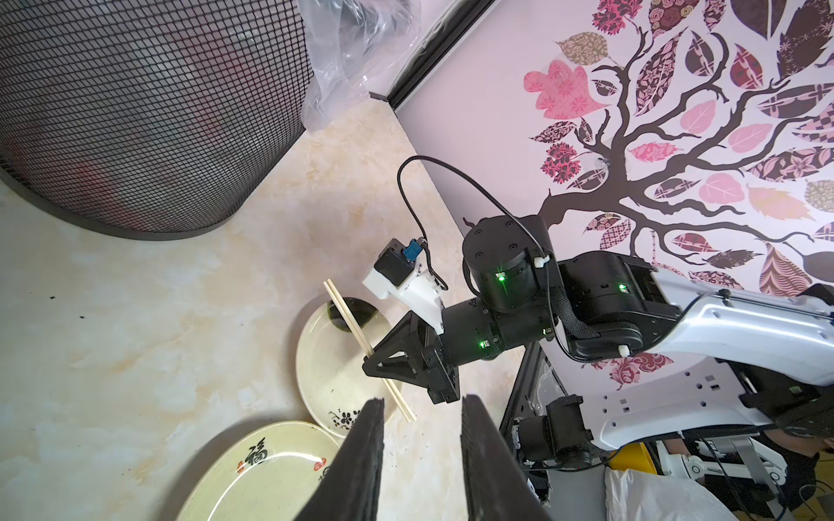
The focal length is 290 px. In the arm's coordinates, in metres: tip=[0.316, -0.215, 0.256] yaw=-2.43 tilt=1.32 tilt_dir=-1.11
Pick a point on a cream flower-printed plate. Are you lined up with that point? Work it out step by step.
Cream flower-printed plate: at (262, 480)
Going straight down, the gripper lands at: (206, 484)
Gap right in the image: about 0.045 m
Gap up in the image: about 0.006 m
Image right, in the arm's axes = (cos(yaw), sin(yaw)) = (cos(-2.43), sin(-2.43)) = (-0.757, -0.653)
Image up, in the arm's axes = (-sin(yaw), cos(yaw)) = (0.653, -0.757)
Move = gap right * image right + gap up * image up = 0.045 * (-0.757, -0.653) + 0.006 * (0.653, -0.757) = (-0.030, -0.034) m
Goal = tip + move = (0.316, -0.215) + (-0.030, -0.034) = (0.286, -0.249) m
Distance to move = sqrt((-0.030)^2 + (-0.034)^2) = 0.045 m
Lined up (within 0.02 m)? 0.045 >= 0.02, so no
